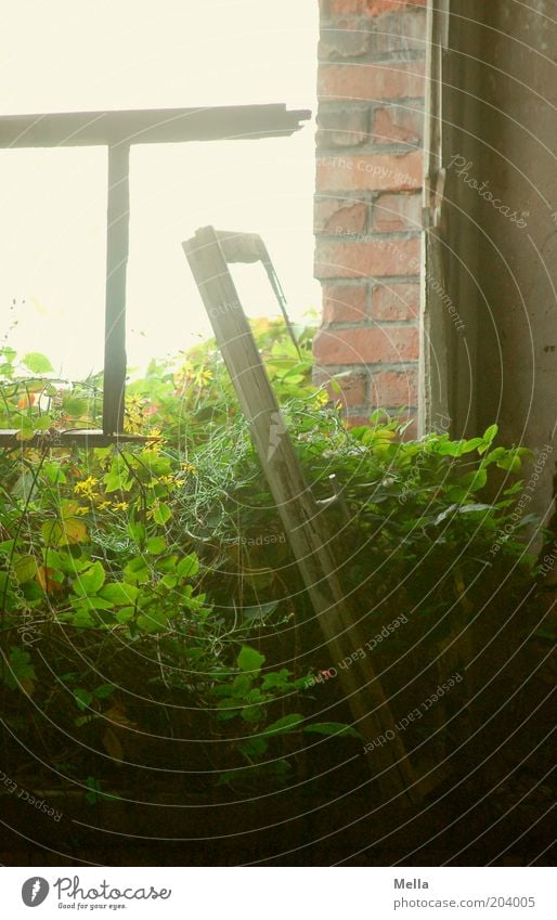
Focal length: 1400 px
**Does the red brick at column 366, row 346 lie farther from the camera than the green leaf at column 333, row 729? True or false?**
true

**Estimate the true distance between the red brick at column 366, row 346 and the leaning wooden plank at column 299, row 513. Reply in plain English.**
The estimated distance from the leaning wooden plank at column 299, row 513 to the red brick at column 366, row 346 is 2.4 ft.

**Going by depth from the camera, is the leaning wooden plank the nearer one relative to the spot at column 489, row 243? True or false?**
true

**Determine the distance from the spot at column 390, row 189 to the green leaf at column 333, row 729. Reply in plain English.**
The direct distance between the spot at column 390, row 189 and the green leaf at column 333, row 729 works out to 3.9 ft.

